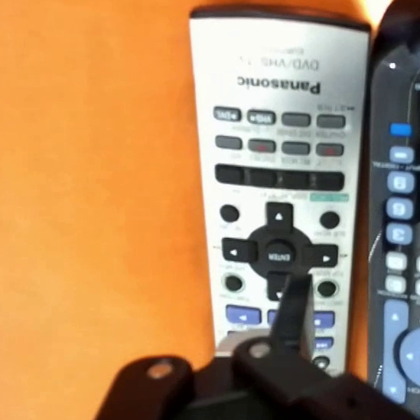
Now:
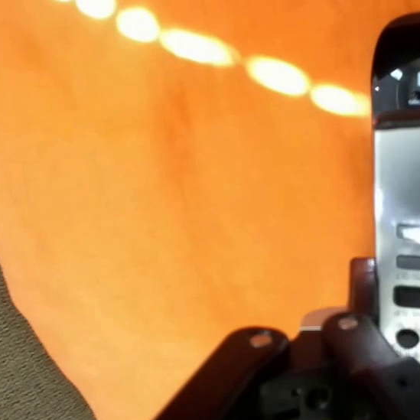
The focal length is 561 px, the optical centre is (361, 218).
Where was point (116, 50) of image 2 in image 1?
out of view
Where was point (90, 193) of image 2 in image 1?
[79, 80]
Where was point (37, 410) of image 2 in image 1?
out of view
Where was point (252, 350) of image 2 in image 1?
on the gripper
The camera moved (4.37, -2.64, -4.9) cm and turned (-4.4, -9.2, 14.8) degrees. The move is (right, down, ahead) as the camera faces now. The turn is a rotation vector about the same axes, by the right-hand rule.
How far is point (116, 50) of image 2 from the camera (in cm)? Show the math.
Match in image 1: out of view, so can't triangulate
Depth ≈ 21.1 cm
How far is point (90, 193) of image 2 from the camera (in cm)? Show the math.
Match in image 1: (79, 80)
Lens distortion: small
Corrected for the turn = (79, 80) rotated by (4.4, 9.2, -14.8) degrees = (151, 107)
Shift in y = 107 - 193 = -86 px
Pixels from centre = 107 - 218 = -111 px
Depth = (focal length * move down - pixels from centre * move ahead) / shift = (561 * (-2.64) - (-111) * (-4.9)) / (-86) = (-1481.04 - 543.9) / (-86) = -2024.94 / (-86) = 23.5 cm
